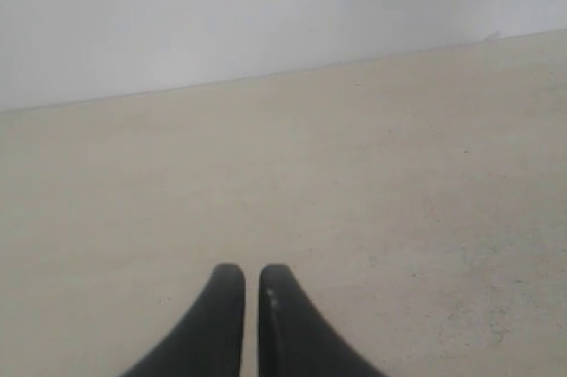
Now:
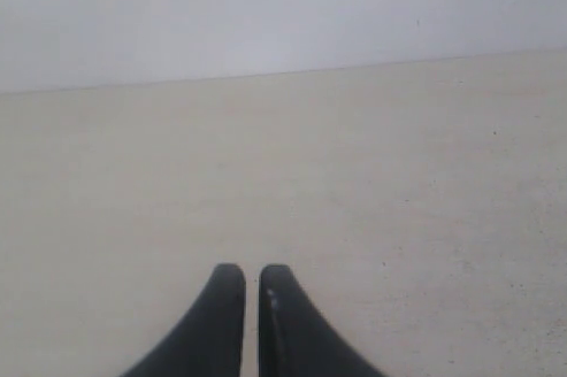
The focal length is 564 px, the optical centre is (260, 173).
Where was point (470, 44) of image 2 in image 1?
[365, 48]
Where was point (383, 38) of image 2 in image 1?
[282, 47]
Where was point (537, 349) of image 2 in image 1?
[439, 333]
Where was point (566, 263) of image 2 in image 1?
[460, 248]
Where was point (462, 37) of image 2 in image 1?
[357, 42]
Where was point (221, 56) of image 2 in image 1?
[122, 74]
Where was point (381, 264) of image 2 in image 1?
[291, 268]
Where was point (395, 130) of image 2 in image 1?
[298, 135]
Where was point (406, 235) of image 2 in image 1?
[314, 236]
